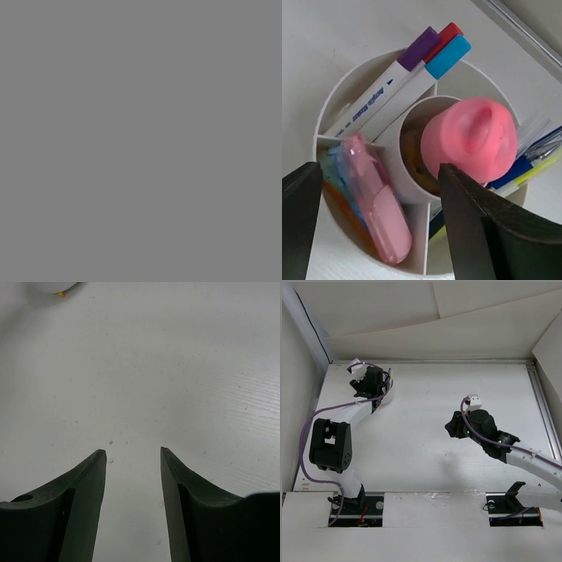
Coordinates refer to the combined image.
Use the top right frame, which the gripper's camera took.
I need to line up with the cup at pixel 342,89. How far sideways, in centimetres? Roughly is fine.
left 3
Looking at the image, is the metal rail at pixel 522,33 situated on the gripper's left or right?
right
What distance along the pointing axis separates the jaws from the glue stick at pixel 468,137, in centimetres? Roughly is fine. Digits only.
1
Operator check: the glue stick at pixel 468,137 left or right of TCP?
right
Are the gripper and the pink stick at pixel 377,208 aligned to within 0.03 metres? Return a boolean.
false
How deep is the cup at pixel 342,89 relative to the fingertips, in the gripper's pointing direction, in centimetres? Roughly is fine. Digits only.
7
